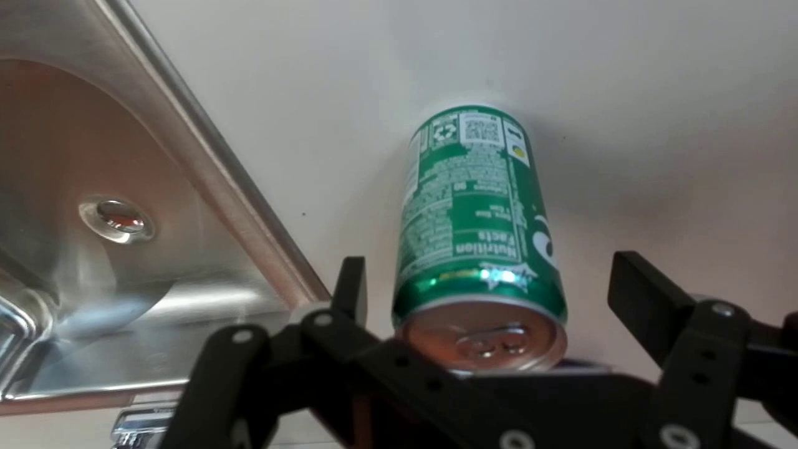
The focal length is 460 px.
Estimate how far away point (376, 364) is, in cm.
9.2
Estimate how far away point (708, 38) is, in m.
0.173
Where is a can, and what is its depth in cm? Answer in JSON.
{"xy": [480, 312], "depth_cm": 13.4}
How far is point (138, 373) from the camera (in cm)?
45.7
